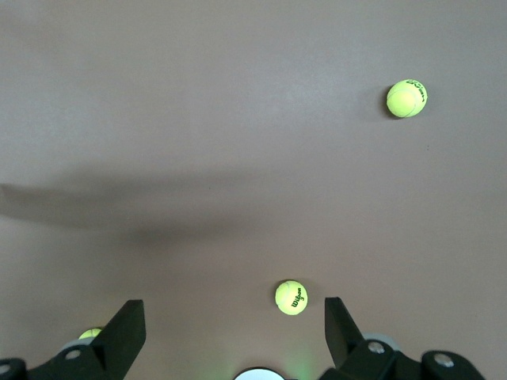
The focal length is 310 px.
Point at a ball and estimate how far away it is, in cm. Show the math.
Position in the image: (291, 297)
Edges: (291, 280), (291, 315)
Apparent span = 315 - 280 = 35 px
Physical span ≈ 7.0 cm
Distance from the camera = focal length · physical span / apparent span = 310 · 7.0 / 35 = 62.0 cm
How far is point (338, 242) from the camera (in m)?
0.66
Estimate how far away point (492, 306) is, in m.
0.68
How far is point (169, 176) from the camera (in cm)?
63.9
